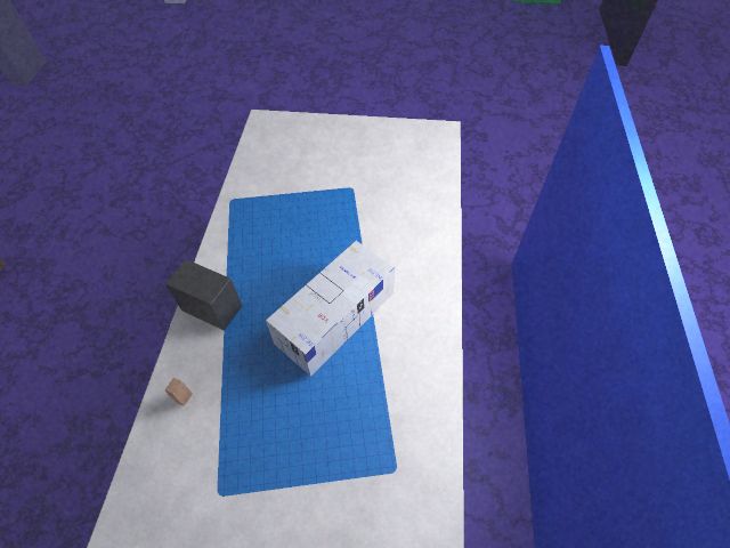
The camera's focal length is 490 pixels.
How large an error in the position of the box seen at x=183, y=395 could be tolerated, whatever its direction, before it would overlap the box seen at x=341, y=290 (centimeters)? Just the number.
16

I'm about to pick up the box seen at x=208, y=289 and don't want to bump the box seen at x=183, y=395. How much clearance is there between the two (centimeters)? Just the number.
13

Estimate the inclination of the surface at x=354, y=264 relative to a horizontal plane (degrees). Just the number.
0

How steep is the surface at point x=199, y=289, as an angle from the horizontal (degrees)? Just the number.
0

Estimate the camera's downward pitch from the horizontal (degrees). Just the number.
55

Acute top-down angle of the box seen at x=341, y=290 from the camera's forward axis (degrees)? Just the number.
42

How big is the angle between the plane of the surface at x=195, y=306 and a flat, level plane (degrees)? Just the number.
90

